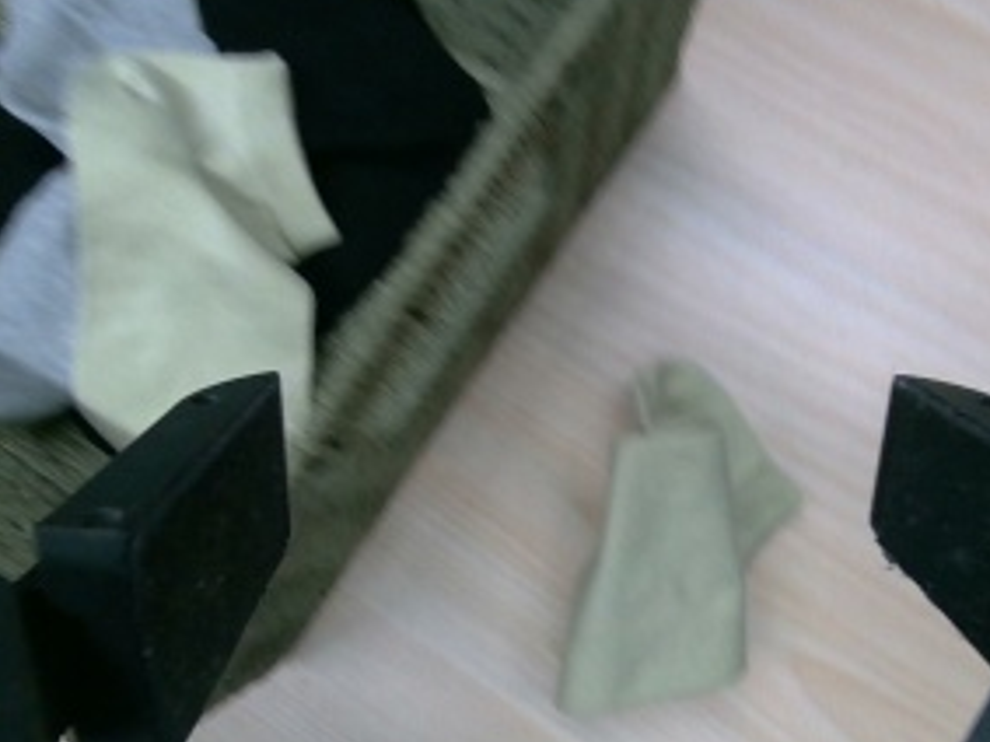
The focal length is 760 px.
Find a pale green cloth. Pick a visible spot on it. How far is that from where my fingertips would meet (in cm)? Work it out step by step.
Where the fingertips would meet: pixel (572, 411), depth: about 11.2 cm
Pale green cloth: pixel (201, 218), depth: about 24.1 cm
Ahead = object depth - fingertip depth = 24.1 - 11.2 = 12.9 cm
Right of the fingertips: about -10.8 cm
Down from the fingertips: about -5.4 cm
Straight-line distance = sqrt(ahead^2 + right^2 + down^2) = sqrt(12.9^2 + (-10.8)^2 + (-5.4)^2) = 17.7 cm
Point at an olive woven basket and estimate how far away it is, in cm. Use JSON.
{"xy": [589, 8], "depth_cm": 15.3}
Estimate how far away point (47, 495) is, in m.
0.267
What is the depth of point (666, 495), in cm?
21.9
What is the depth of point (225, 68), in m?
0.262
